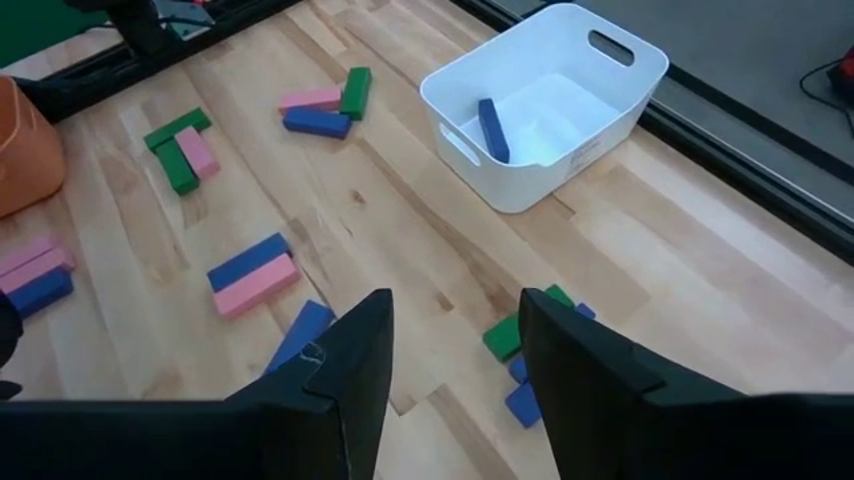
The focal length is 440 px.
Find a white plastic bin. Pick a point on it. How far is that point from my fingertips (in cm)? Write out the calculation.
Where the fingertips would meet: at (466, 311), depth ≈ 10.9 cm
White plastic bin: at (587, 114), depth ≈ 45.6 cm
Forward = object depth - fingertip depth = 45.6 - 10.9 = 34.7 cm
Right of the fingertips ≈ 16.2 cm
Down from the fingertips ≈ -14.8 cm
Total distance = √(forward² + right² + down²) = √(34.7² + 16.2² + (-14.8)²) = 41.1 cm
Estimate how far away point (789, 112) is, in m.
1.486
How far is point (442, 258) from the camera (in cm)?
39.3
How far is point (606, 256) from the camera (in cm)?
37.6
